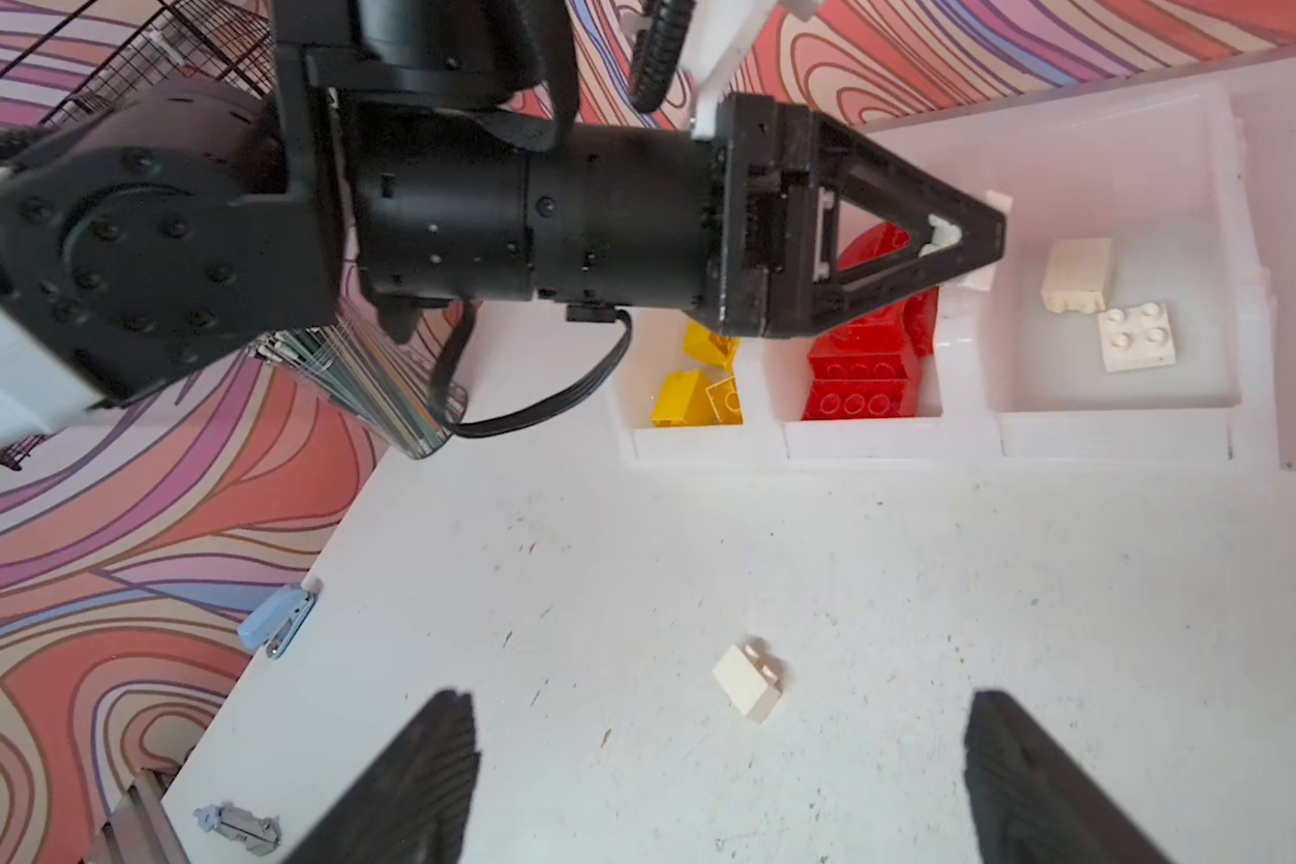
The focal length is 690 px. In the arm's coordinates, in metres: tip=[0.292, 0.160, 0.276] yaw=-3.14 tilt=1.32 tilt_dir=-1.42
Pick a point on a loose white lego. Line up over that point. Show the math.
Loose white lego: at (750, 683)
Going straight down, the gripper lands: below the image
Gap right in the image ≈ -0.118 m
Gap up in the image ≈ 0.113 m
Image right, in the arm's axes = (cos(yaw), sin(yaw)) = (cos(-3.14), sin(-3.14)) = (-1.000, -0.002)
Image up, in the arm's axes = (-sin(yaw), cos(yaw)) = (0.002, -1.000)
Move = gap right × image right + gap up × image up = -0.118 × (-1.000, -0.002) + 0.113 × (0.002, -1.000) = (0.118, -0.113) m
New position = tip + move = (0.292, 0.160) + (0.118, -0.113) = (0.410, 0.047) m
Length of the move = √(0.118² + (-0.113)²) = 0.163 m
Lined up to begin with (within 0.02 m)? 0.163 ≥ 0.02, so no
